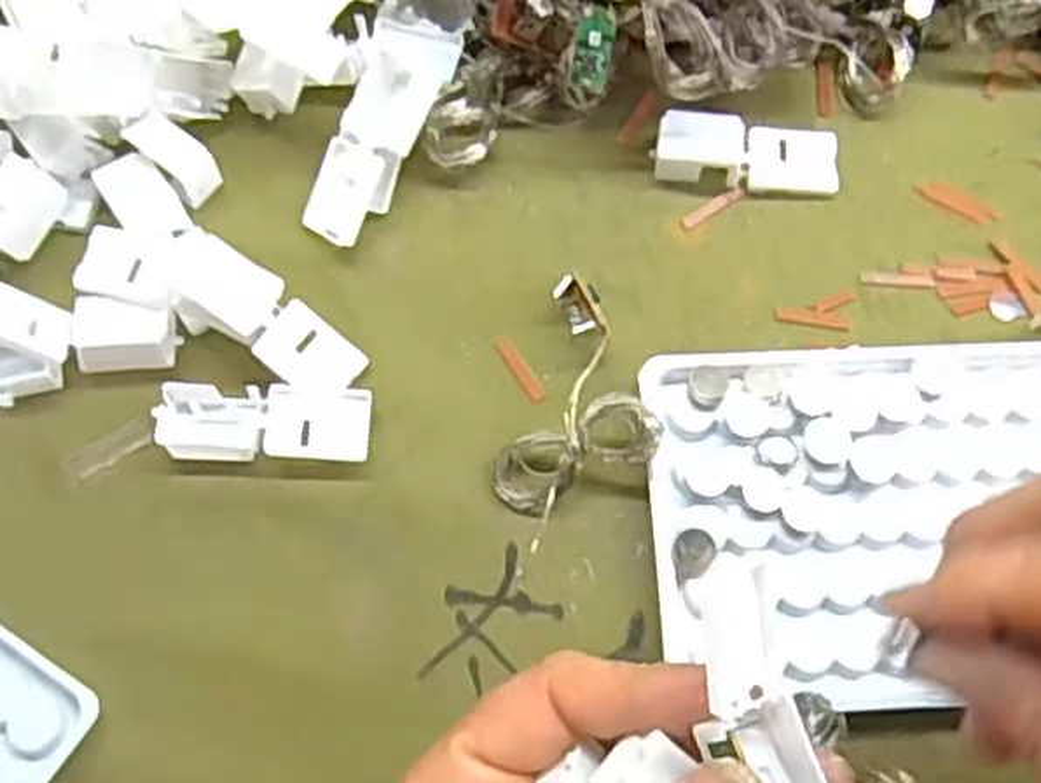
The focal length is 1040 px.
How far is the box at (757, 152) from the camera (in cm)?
31.0
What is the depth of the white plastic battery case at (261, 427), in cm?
27.9
